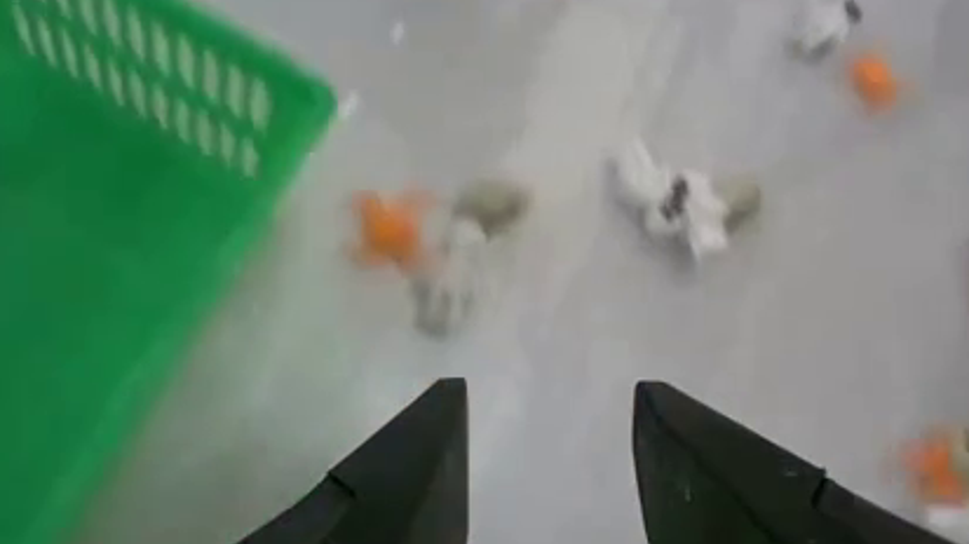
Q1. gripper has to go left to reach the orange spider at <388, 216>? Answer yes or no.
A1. Yes

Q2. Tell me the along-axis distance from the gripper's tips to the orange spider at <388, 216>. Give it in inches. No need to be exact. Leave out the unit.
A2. 5

